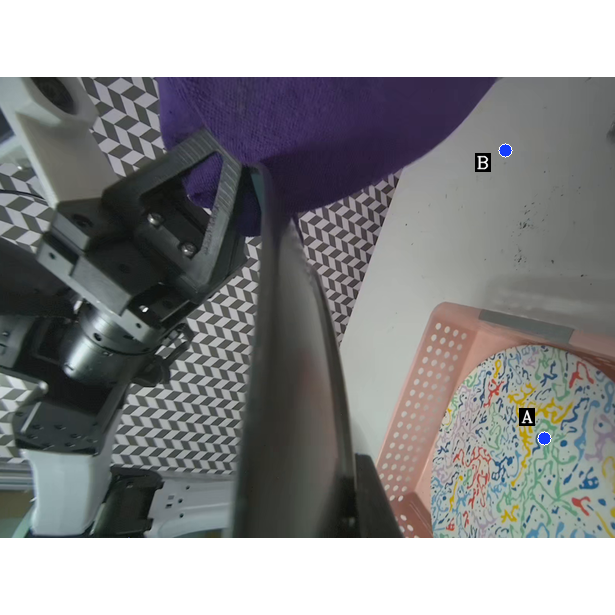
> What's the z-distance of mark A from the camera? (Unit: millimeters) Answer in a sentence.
It's roughly 206 mm from the lens.
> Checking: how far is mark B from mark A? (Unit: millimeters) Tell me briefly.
Best guess: 368 mm.
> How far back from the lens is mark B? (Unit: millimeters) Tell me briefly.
Estimated at 378 mm.
